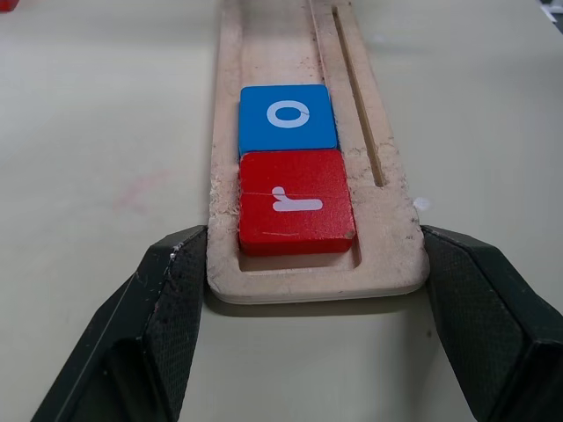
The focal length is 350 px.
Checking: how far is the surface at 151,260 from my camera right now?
Somewhere near 7.7 cm.
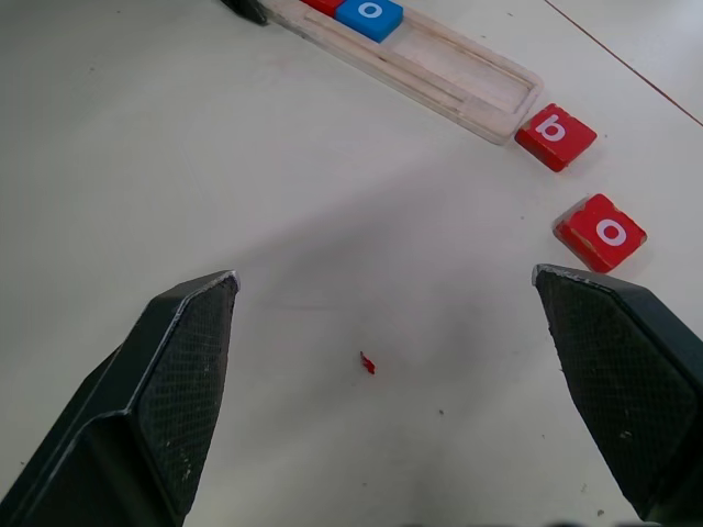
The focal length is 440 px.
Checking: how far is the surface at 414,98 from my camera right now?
Somewhere near 22.6 cm.
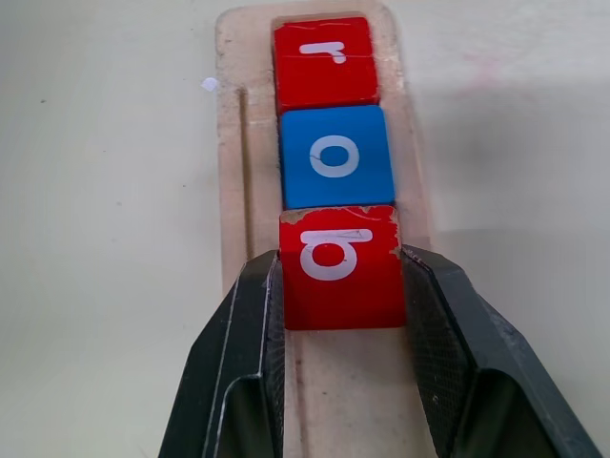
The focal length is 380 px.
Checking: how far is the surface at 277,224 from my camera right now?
Somewhere near 10.9 cm.
